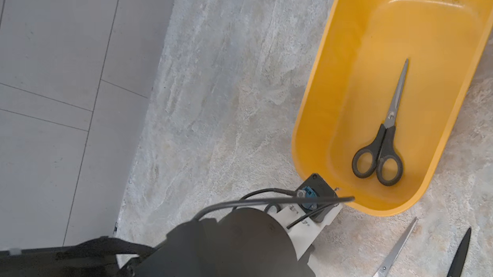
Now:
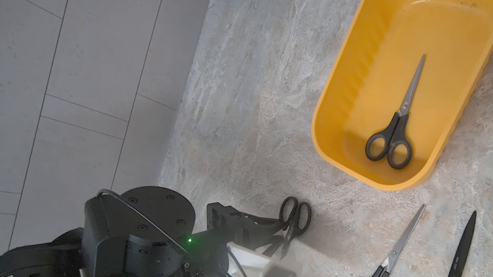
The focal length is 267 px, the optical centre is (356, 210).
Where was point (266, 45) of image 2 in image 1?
[245, 31]
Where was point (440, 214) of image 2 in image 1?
[433, 229]
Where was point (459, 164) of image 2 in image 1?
[454, 176]
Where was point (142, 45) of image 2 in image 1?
[104, 25]
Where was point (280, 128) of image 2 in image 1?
[261, 126]
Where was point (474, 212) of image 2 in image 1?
[469, 229]
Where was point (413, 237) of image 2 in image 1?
[403, 252]
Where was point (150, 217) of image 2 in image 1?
moved
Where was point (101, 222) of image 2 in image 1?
moved
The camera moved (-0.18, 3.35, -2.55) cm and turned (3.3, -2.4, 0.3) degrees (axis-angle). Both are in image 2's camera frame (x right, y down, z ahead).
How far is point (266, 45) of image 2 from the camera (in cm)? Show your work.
Match in image 1: (245, 31)
Lens distortion: small, but non-square pixels can throw off triangulation
Estimated depth ≈ 49.7 cm
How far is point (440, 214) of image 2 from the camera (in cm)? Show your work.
Match in image 1: (433, 229)
Lens distortion: small
Without the rotation = (433, 229) rotated by (-3.3, 2.4, -0.3) degrees = (446, 244)
Disparity in y = 244 − 214 = 30 px
Pixels from centre = 244 − 210 = 34 px
Depth = (focal length × move down − pixels from centre × move ahead) ÷ disparity = (267 × 3.35 − 34 × (-2.55)) ÷ 30 = (894.45 − (-86.7)) ÷ 30 = 981.15 ÷ 30 = 32.7 cm
